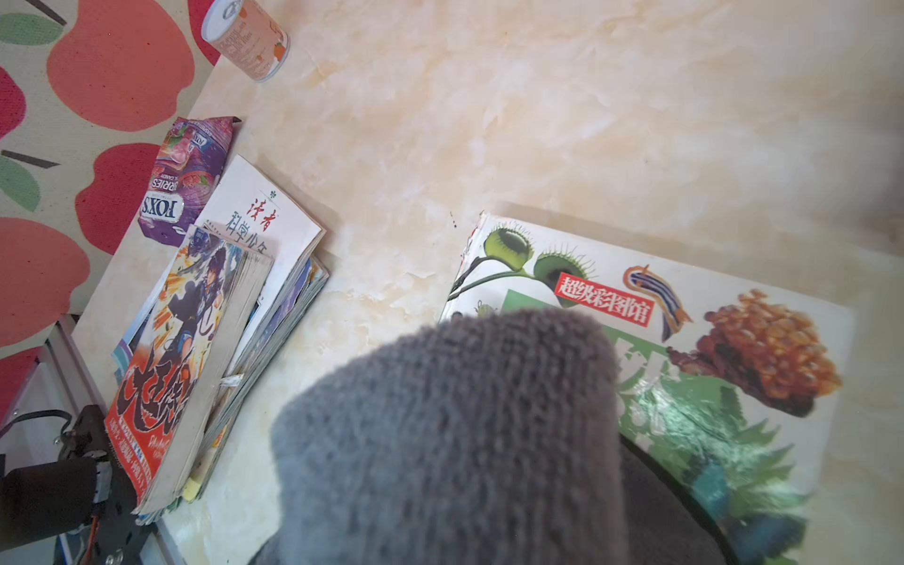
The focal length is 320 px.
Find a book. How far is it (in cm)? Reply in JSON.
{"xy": [212, 287], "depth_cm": 28.7}
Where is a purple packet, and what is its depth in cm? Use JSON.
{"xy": [189, 163], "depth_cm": 38.7}
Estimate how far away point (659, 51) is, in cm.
21.5
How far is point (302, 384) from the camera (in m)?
0.269
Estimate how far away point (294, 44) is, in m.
0.412
